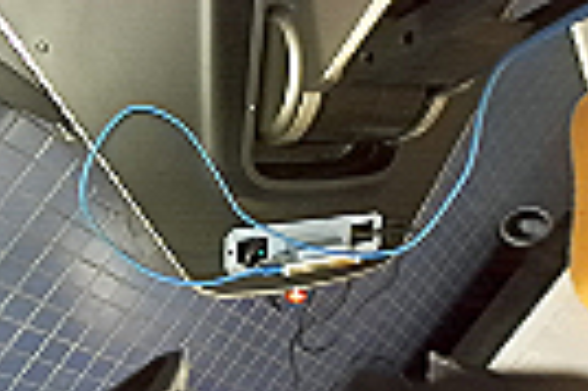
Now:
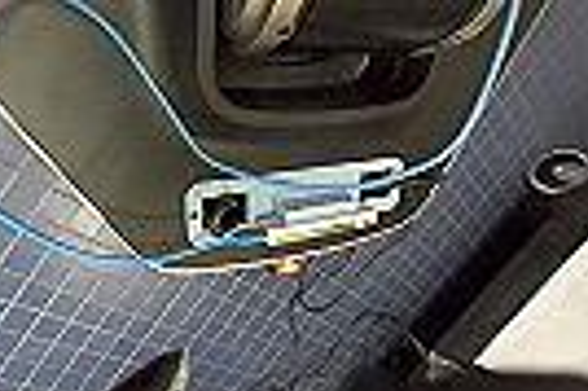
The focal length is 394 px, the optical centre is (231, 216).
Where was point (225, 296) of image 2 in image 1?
[234, 335]
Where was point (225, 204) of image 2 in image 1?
[255, 245]
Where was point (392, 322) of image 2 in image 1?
[385, 366]
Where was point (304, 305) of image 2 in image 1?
[304, 346]
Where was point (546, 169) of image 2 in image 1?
[513, 224]
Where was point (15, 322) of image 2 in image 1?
[51, 353]
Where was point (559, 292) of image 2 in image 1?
[532, 333]
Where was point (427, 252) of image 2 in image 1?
[414, 298]
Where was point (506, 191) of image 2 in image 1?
[482, 243]
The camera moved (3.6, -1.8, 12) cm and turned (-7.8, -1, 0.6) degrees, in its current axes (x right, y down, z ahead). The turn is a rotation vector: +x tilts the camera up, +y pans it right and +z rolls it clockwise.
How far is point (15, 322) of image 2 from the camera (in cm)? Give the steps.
Match in image 1: (51, 353)
Lens distortion: small
With the camera's turn undone = (51, 353) rotated by (7.8, 1, -0.6) degrees = (67, 296)
Disparity in x = 67 - 15 = 52 px
Pixels from centre = 67 - 231 = -164 px
Depth = (focal length * move right - pixels from centre * move ahead) / disparity = (394 * 3.6 - (-164) * 12) / 52 = (1418.4 - (-1968)) / 52 = 3386.4 / 52 = 65.1 cm
